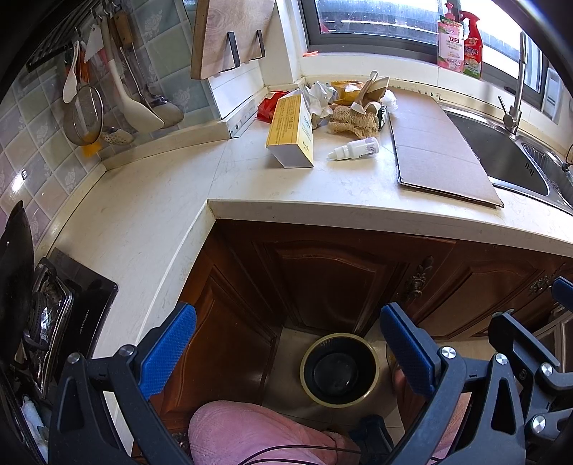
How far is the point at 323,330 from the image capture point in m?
0.744

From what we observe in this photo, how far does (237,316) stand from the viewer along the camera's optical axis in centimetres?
45.8

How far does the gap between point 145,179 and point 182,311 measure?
413mm

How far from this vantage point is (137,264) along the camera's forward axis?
0.787 ft

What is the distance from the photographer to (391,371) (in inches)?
27.15

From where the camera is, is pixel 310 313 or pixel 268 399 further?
pixel 268 399

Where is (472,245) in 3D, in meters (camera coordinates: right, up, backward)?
(0.264, -0.004, -0.228)

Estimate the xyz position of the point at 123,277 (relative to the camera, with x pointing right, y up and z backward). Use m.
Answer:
(-0.212, -0.047, -0.231)

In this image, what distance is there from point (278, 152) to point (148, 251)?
0.695ft

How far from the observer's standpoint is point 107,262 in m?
0.256

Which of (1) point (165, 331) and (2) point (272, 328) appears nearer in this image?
(1) point (165, 331)

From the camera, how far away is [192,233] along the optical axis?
26.6 centimetres

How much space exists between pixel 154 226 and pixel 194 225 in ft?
0.239

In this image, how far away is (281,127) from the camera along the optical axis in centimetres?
26.1

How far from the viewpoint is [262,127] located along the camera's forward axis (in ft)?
1.343

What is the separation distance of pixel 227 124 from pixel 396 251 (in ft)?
1.238

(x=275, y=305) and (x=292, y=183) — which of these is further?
(x=275, y=305)

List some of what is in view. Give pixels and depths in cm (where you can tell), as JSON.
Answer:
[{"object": "hob", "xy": [64, 322]}, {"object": "flat cardboard sheet", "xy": [437, 143], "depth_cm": 27.8}, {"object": "small white dropper bottle", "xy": [355, 148], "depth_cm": 26.9}]
